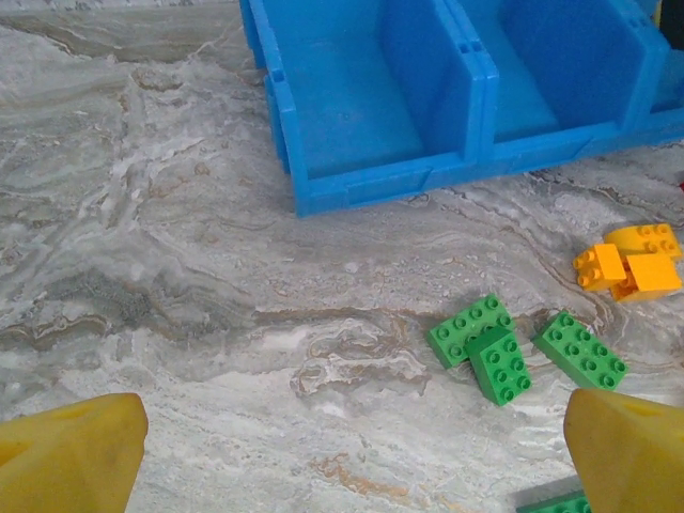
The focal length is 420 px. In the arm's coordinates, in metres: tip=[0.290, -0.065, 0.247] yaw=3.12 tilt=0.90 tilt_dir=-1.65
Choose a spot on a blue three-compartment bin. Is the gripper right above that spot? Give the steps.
Blue three-compartment bin: at (398, 98)
Spot straight below the gripper: (329, 446)
Error right in the image: about 0.064 m
Error up in the image: about 0.326 m
Image right, in the arm's axes = (cos(yaw), sin(yaw)) = (cos(3.12), sin(3.12)) = (-1.000, 0.022)
Image up, in the arm's axes = (-sin(yaw), cos(yaw)) = (-0.022, -1.000)
Move = error right * image right + error up * image up = 0.064 * (-1.000, 0.022) + 0.326 * (-0.022, -1.000) = (-0.071, -0.325) m
Target = tip + move = (0.290, -0.065) + (-0.071, -0.325) = (0.219, -0.390) m
Distance to move = sqrt((-0.071)^2 + (-0.325)^2) = 0.333 m
Lined up (within 0.02 m)? 0.333 >= 0.02, so no
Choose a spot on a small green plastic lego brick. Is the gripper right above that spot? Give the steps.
Small green plastic lego brick: at (592, 366)
Spot straight below the gripper: (329, 446)
Error right in the image: about 0.200 m
Error up in the image: about 0.055 m
Image right, in the arm's axes = (cos(yaw), sin(yaw)) = (cos(3.12), sin(3.12)) = (-1.000, 0.022)
Image up, in the arm's axes = (-sin(yaw), cos(yaw)) = (-0.022, -1.000)
Move = error right * image right + error up * image up = 0.200 * (-1.000, 0.022) + 0.055 * (-0.022, -1.000) = (-0.201, -0.051) m
Target = tip + move = (0.290, -0.065) + (-0.201, -0.051) = (0.089, -0.116) m
Distance to move = sqrt((-0.201)^2 + (-0.051)^2) = 0.207 m
Lined up (within 0.02 m)? 0.207 >= 0.02, so no
